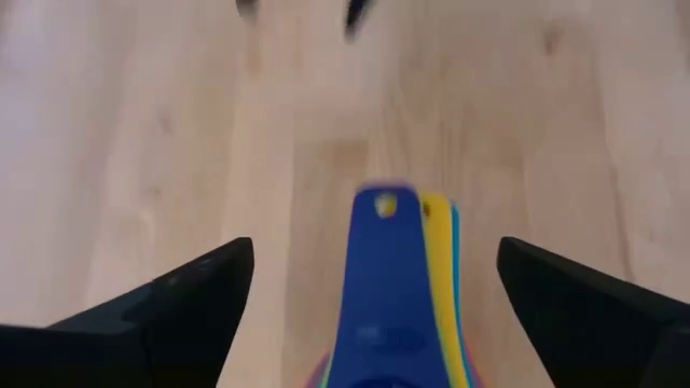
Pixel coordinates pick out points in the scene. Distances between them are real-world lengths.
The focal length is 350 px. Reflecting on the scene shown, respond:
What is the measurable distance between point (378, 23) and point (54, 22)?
0.273m

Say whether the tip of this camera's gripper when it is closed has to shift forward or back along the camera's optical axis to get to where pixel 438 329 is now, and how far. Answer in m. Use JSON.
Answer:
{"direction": "forward", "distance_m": 0.020}

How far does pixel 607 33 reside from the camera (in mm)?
207

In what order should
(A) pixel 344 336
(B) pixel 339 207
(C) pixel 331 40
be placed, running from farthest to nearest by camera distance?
1. (C) pixel 331 40
2. (B) pixel 339 207
3. (A) pixel 344 336

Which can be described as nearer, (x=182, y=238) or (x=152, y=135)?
(x=182, y=238)

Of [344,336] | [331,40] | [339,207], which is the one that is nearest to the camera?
[344,336]

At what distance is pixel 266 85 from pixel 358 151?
0.082 m

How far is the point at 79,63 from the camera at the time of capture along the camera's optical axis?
275 millimetres

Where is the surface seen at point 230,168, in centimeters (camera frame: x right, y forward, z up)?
(-7.8, 23.2, 1.9)

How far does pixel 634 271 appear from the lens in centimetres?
17.9

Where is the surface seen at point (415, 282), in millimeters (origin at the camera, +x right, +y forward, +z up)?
(26, 136, -33)

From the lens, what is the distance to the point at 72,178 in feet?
0.831

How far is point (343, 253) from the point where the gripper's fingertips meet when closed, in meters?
0.100

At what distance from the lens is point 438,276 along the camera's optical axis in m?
0.136

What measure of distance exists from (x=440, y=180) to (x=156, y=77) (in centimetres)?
21.9

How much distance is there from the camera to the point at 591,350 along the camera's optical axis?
73 mm

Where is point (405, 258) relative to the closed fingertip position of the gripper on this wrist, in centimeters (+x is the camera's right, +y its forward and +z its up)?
(1.3, 3.0, -0.5)

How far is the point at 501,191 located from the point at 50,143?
12.76 inches

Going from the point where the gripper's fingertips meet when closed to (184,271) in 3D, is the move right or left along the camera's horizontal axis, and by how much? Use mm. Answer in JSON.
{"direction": "left", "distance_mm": 48}

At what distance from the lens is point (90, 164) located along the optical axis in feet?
0.831

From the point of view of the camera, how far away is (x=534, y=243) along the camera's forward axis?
190mm

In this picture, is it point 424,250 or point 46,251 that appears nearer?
point 424,250

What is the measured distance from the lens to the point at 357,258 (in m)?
0.144

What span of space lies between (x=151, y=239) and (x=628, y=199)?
0.287m

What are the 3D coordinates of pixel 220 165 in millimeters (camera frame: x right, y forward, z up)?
(-85, 234, 21)

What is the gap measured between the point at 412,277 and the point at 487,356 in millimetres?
85

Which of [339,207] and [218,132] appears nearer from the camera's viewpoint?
[339,207]
